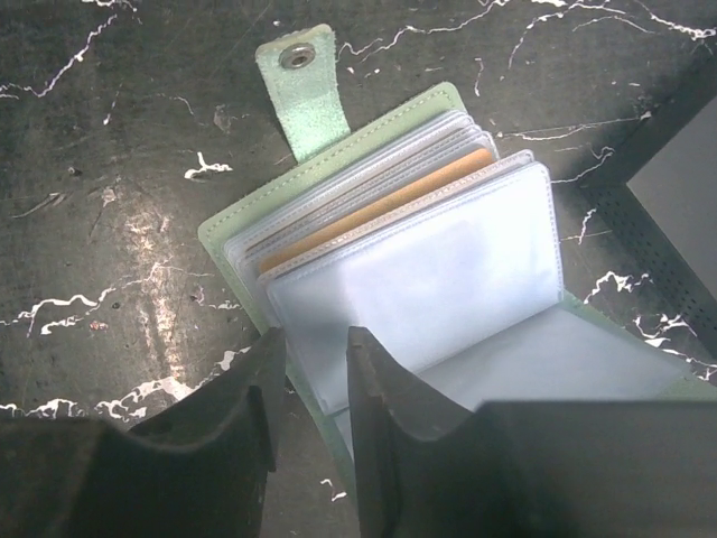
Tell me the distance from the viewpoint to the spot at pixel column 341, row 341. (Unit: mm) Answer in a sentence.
The picture puts the spot at pixel column 341, row 341 at a depth of 157 millimetres.
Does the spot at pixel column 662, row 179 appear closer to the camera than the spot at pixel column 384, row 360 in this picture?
no
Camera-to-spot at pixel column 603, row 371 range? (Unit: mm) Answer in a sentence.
The range from the camera to the spot at pixel column 603, row 371 is 145 millimetres.
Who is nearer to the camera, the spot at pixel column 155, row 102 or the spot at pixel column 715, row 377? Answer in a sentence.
Of the spot at pixel column 155, row 102 and the spot at pixel column 715, row 377, the one in front from the camera's view is the spot at pixel column 155, row 102.
